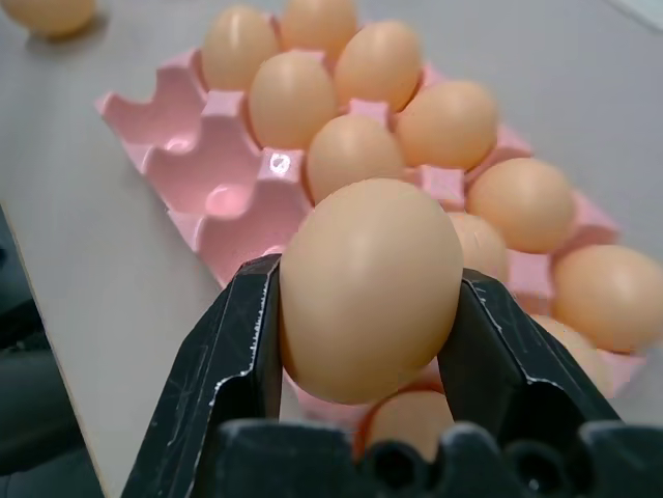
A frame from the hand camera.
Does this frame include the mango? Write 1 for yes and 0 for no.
0
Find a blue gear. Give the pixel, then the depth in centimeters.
Not visible
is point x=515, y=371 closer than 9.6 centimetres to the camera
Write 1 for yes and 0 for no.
1
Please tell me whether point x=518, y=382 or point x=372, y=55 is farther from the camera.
Point x=372, y=55
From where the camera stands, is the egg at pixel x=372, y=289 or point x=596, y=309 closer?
The egg at pixel x=372, y=289
